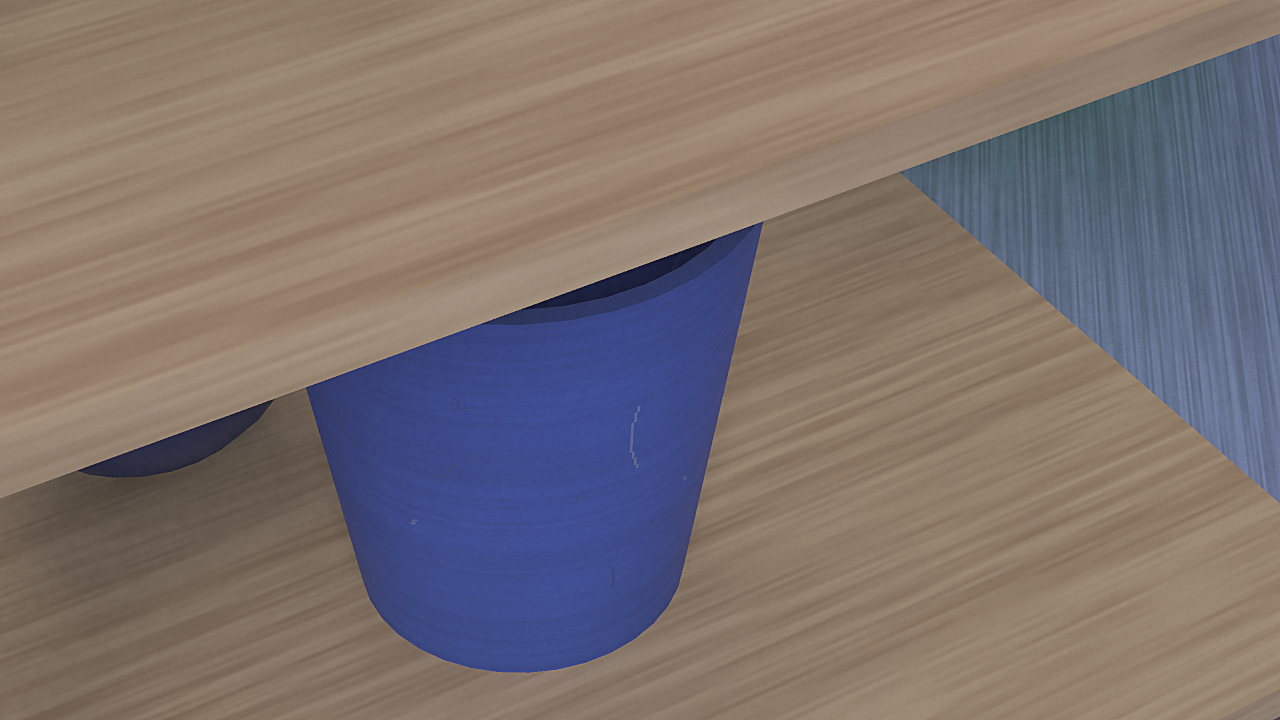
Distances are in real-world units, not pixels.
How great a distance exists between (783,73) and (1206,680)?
0.499ft

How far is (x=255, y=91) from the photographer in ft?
0.866

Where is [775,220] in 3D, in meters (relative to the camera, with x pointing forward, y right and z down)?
(0.464, 0.025, -0.025)

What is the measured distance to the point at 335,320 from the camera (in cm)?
23.6

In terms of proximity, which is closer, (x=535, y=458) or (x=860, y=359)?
(x=535, y=458)

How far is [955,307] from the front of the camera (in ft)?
1.462

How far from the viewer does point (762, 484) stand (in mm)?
410

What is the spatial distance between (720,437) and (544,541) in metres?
0.070

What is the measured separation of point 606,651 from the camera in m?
0.381

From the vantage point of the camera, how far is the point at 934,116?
0.865 ft

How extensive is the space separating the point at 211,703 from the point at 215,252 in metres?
0.145

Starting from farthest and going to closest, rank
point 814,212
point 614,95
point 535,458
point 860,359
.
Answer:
point 814,212 > point 860,359 > point 535,458 > point 614,95

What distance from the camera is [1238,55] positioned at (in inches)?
20.47

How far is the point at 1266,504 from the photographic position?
0.408 meters

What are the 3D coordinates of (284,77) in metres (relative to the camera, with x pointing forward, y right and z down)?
(0.266, -0.037, -0.029)

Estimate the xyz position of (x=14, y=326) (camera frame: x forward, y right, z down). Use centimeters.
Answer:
(23.4, -5.8, -0.3)

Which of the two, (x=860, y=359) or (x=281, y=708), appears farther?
(x=860, y=359)

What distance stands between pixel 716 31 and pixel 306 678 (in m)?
0.144

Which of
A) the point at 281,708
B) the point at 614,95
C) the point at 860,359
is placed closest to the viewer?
the point at 614,95

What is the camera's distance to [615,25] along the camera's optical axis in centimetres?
27.4

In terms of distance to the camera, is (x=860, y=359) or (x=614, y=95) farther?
(x=860, y=359)

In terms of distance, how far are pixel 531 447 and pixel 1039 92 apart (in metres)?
0.098

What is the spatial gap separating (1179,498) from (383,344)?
20.2cm
